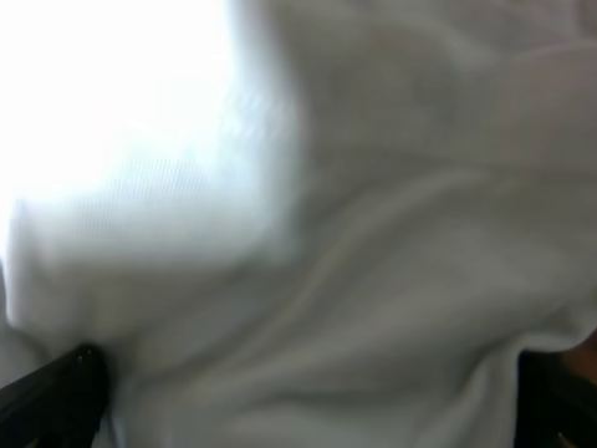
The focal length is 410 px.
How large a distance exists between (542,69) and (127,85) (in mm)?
100

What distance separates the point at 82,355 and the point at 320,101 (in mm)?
76

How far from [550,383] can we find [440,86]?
0.067m

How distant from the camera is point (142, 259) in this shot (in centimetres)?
8.9

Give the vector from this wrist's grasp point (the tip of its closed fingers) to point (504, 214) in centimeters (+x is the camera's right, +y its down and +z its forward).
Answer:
(5.1, -3.6, 0.0)

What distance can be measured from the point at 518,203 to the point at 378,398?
0.184 feet

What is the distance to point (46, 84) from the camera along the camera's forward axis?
0.300 feet

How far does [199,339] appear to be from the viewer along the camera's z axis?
3.53 inches

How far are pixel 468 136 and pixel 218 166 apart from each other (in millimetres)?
59

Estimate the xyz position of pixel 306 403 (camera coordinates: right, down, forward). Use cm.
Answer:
(0.2, 3.9, 8.7)

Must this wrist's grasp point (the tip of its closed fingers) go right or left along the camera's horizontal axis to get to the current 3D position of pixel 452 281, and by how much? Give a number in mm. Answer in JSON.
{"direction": "right", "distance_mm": 36}

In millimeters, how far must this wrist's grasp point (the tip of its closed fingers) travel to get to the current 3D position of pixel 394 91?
70

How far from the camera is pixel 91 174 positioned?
9.0 centimetres

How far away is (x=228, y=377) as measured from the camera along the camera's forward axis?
8.7 cm

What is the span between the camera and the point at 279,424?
0.281ft

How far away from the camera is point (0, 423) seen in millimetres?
61

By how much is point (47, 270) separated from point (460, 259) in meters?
0.093

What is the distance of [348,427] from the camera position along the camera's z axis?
0.087 meters

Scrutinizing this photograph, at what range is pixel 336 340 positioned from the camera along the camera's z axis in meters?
0.088

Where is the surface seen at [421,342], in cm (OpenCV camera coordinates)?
(2.6, 2.5, 8.6)

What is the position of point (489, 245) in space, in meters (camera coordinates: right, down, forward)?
(0.043, 0.005, 0.092)
